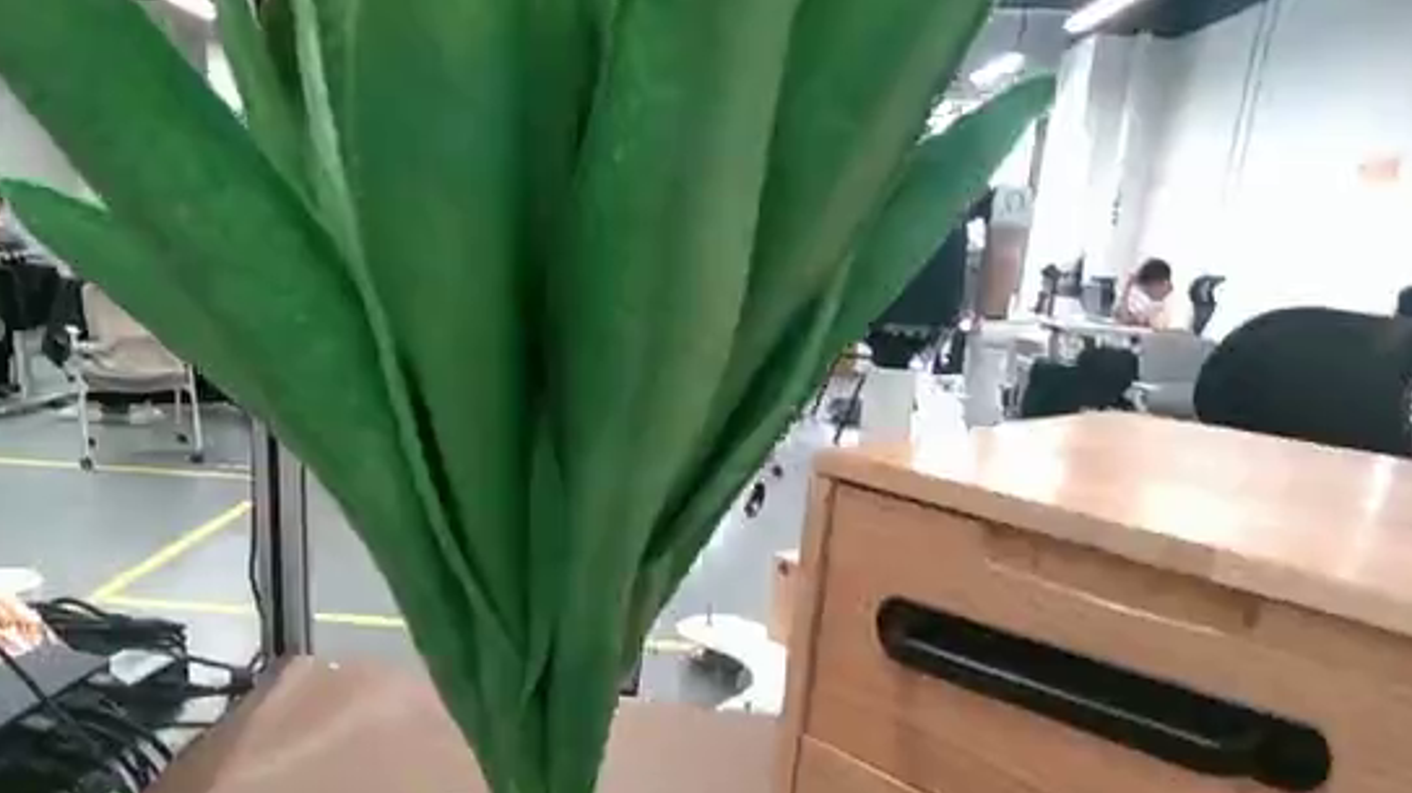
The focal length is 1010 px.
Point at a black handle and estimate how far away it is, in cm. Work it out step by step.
Pixel: (1101, 695)
Edge pixels: (878, 630), (1327, 771)
Size in pixels = sqrt((1327 - 878)**2 + (771 - 630)**2) = 471 px
Actual size ~ 19.6 cm
Distance from the camera = focal length * actual size / size in pixels = 1010 * 19.6 / 471 = 42.0 cm
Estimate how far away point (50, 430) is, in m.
5.19
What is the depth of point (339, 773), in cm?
79.7
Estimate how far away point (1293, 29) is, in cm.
598.8
